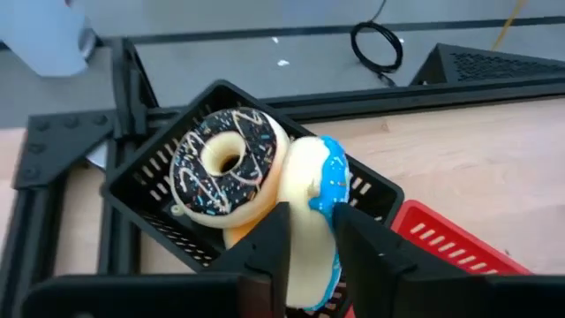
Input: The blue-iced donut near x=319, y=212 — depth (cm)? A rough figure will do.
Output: 11 cm
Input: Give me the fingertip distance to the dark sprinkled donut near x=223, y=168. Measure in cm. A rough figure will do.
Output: 10 cm
